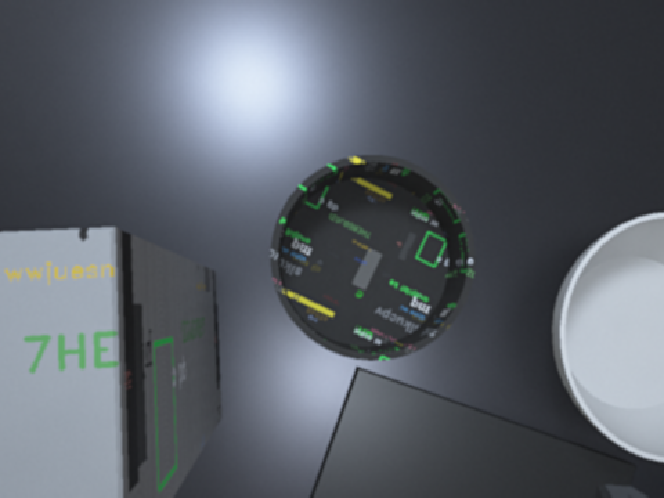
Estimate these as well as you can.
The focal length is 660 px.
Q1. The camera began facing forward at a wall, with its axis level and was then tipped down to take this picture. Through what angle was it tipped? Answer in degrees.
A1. roughly 84 deg

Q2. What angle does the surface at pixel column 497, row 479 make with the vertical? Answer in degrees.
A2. roughly 90 deg

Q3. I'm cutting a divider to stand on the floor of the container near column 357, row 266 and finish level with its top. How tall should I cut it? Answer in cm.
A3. roughly 3.4 cm

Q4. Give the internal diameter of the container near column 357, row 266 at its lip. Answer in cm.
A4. roughly 8.1 cm

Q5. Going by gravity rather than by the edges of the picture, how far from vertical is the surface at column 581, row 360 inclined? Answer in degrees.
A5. roughly 90 deg

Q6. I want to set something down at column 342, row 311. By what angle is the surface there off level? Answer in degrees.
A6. roughly 0 deg

